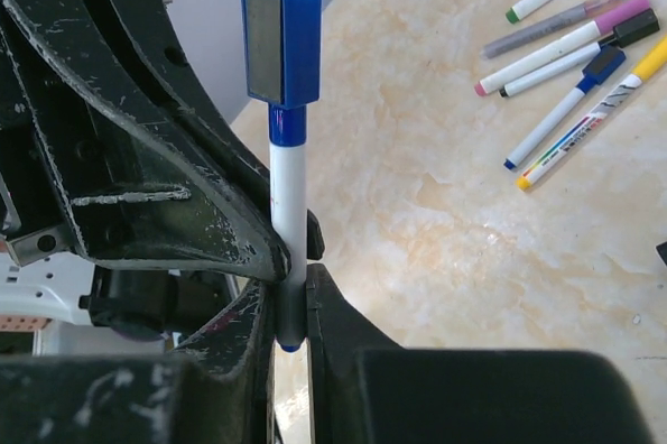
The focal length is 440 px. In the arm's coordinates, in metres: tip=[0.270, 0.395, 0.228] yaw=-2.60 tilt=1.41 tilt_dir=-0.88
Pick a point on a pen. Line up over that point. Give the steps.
Pen: pixel (611, 56)
Where the gripper would land: (297, 268)
Gap right in the image ≈ 0.111 m
Gap up in the image ≈ 0.177 m
Image right, in the arm's axes = (cos(yaw), sin(yaw)) = (cos(-2.60), sin(-2.60)) = (-0.857, -0.516)
Image up, in the arm's axes = (-sin(yaw), cos(yaw)) = (0.516, -0.857)
Move = gap right × image right + gap up × image up = 0.111 × (-0.857, -0.516) + 0.177 × (0.516, -0.857) = (-0.004, -0.209) m
Target = tip + move = (0.270, 0.395) + (-0.004, -0.209) = (0.266, 0.186) m
Distance to move = √((-0.004)² + (-0.209)²) = 0.209 m
Lined up to begin with (within 0.02 m)? 0.209 ≥ 0.02, so no
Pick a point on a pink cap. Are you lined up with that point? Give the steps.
Pink cap: pixel (638, 3)
Where the gripper would land: (297, 268)
Gap right in the image ≈ 0.136 m
Gap up in the image ≈ 0.208 m
Image right, in the arm's axes = (cos(yaw), sin(yaw)) = (cos(-2.60), sin(-2.60)) = (-0.857, -0.516)
Image up, in the arm's axes = (-sin(yaw), cos(yaw)) = (0.516, -0.857)
Move = gap right × image right + gap up × image up = 0.136 × (-0.857, -0.516) + 0.208 × (0.516, -0.857) = (-0.009, -0.248) m
Target = tip + move = (0.270, 0.395) + (-0.009, -0.248) = (0.261, 0.147) m
Distance to move = √((-0.009)² + (-0.248)²) = 0.248 m
Lined up (within 0.02 m)? 0.248 ≥ 0.02, so no
